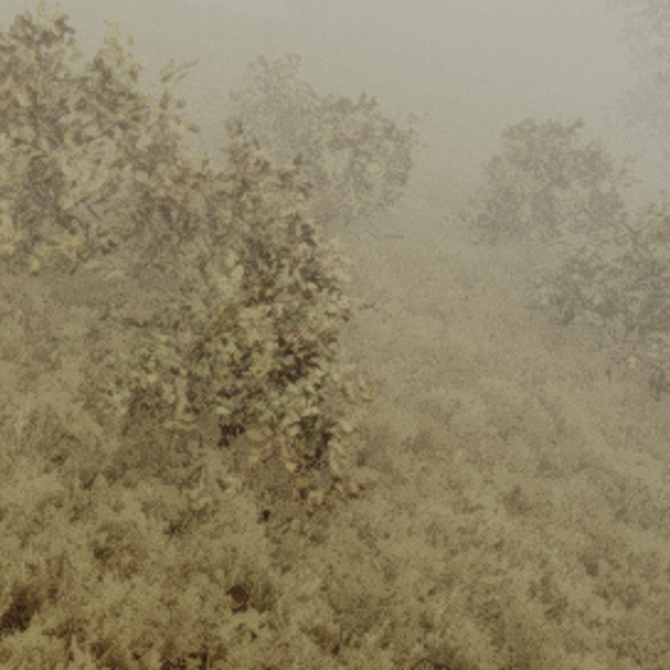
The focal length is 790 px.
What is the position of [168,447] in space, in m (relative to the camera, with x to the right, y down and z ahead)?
(-1.68, 1.08, 7.88)

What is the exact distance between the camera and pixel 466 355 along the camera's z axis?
11361 millimetres

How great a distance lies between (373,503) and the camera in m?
8.51

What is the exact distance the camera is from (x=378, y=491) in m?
8.66

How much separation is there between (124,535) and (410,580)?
8.31 feet

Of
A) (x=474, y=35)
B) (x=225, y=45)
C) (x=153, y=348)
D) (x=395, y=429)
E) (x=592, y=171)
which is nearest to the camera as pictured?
(x=153, y=348)

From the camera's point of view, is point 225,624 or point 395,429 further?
point 395,429

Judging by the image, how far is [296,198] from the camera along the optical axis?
9.26 m

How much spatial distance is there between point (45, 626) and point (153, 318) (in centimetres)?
390

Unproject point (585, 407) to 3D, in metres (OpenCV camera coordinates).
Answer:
(3.21, 0.85, 11.98)

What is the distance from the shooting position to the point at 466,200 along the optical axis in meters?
19.1

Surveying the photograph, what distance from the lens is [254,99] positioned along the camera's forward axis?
15.3m

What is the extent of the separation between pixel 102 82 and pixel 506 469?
601 cm

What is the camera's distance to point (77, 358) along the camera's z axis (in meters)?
8.35

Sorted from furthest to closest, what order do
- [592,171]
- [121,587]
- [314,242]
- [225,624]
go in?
1. [592,171]
2. [314,242]
3. [225,624]
4. [121,587]

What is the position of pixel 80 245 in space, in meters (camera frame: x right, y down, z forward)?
(-2.65, -0.93, 7.83)

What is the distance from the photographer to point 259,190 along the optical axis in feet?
27.8

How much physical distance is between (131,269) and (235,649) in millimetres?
4908

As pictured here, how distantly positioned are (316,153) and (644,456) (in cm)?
634

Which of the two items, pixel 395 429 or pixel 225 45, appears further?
pixel 225 45

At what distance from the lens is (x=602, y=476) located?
11.0 meters

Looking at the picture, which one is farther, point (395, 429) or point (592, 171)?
point (592, 171)
